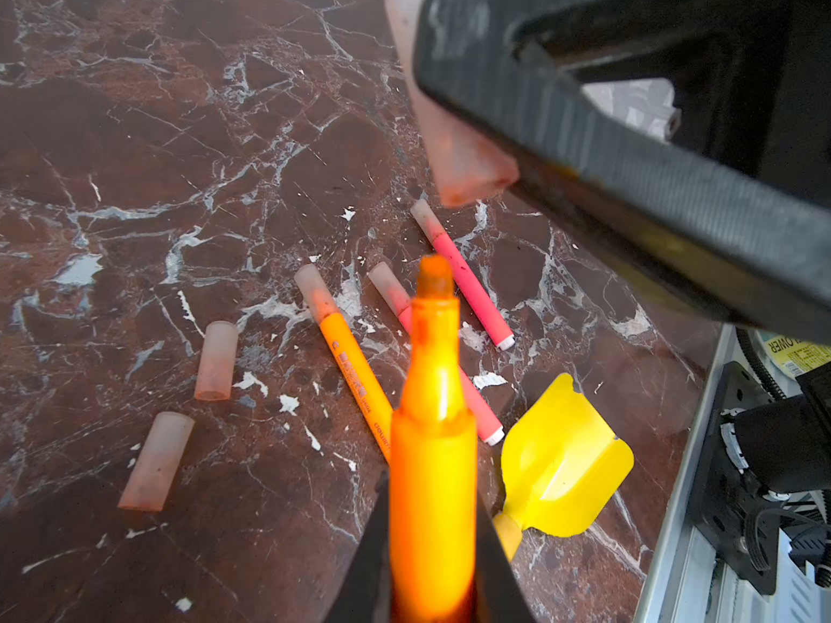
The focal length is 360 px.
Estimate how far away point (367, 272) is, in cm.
26.2
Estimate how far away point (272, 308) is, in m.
0.221
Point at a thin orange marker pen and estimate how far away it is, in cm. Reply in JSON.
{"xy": [433, 413], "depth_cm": 5.7}
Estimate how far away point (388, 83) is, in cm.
40.1
